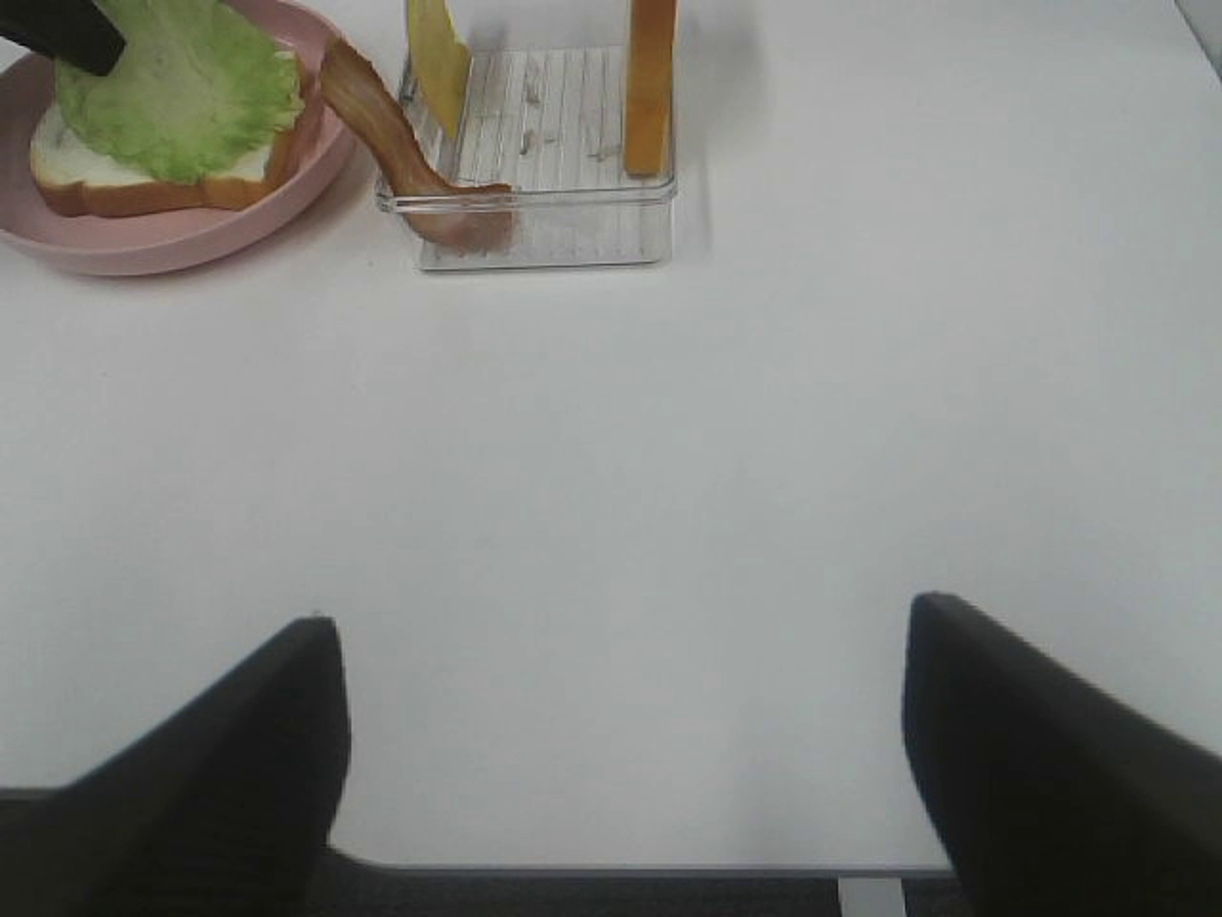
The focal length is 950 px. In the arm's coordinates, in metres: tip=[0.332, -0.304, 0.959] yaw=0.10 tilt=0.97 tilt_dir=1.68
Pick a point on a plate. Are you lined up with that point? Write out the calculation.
Plate: at (193, 247)
Going straight down, the gripper lands at: (603, 915)
Error right in the image ≈ -0.185 m
Error up in the image ≈ 0.274 m
Image right, in the arm's axes = (cos(yaw), sin(yaw)) = (cos(0.10), sin(0.10)) = (0.995, 0.100)
Image up, in the arm's axes = (-sin(yaw), cos(yaw)) = (-0.100, 0.995)
Move = error right · image right + error up · image up = -0.185 · (0.995, 0.100) + 0.274 · (-0.100, 0.995) = (-0.211, 0.254) m
Goal = tip + move = (0.332, -0.304) + (-0.211, 0.254) = (0.121, -0.050) m
Distance to move = √((-0.211)² + 0.254²) = 0.330 m
Lined up (within 0.02 m)? 0.330 ≥ 0.02, so no
